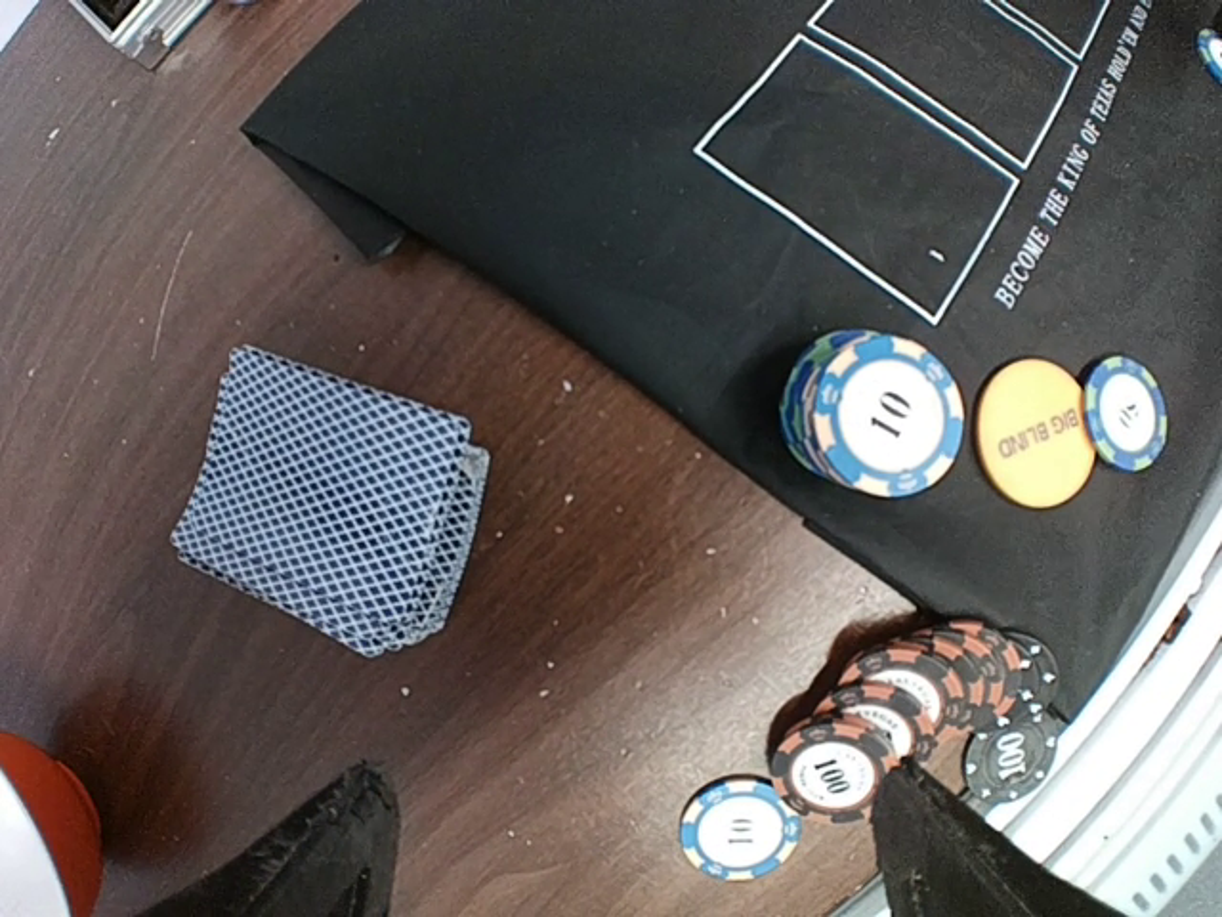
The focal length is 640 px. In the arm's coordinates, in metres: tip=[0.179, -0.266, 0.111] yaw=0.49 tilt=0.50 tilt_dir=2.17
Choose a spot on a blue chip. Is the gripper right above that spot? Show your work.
Blue chip: pixel (739, 831)
Going straight down, the gripper lands at: (658, 664)
Offset right in the image ≈ 0.028 m
Offset up in the image ≈ -0.059 m
Image right, in the arm's axes = (cos(yaw), sin(yaw)) = (cos(0.49), sin(0.49)) = (0.882, 0.471)
Image up, in the arm's axes = (-sin(yaw), cos(yaw)) = (-0.471, 0.882)
Move = offset right · image right + offset up · image up = 0.028 · (0.882, 0.471) + (-0.059) · (-0.471, 0.882) = (0.052, -0.039) m
New position = tip + move = (0.179, -0.266) + (0.052, -0.039) = (0.231, -0.305) m
Length of the move = √(0.052² + (-0.039)²) = 0.065 m
Lined up (within 0.02 m)? 0.065 ≥ 0.02, so no
